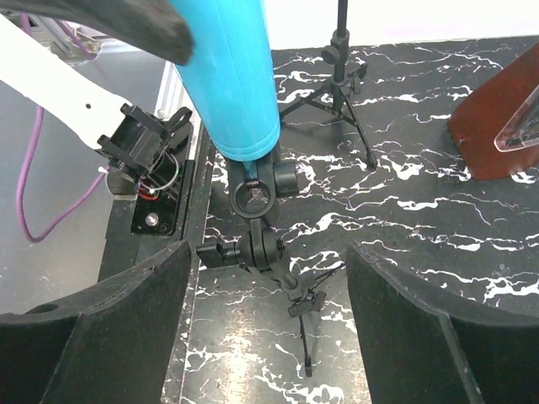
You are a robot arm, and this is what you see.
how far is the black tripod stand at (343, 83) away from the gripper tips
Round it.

35cm

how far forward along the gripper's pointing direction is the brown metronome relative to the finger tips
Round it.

25cm

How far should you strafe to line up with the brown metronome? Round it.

right by 27cm

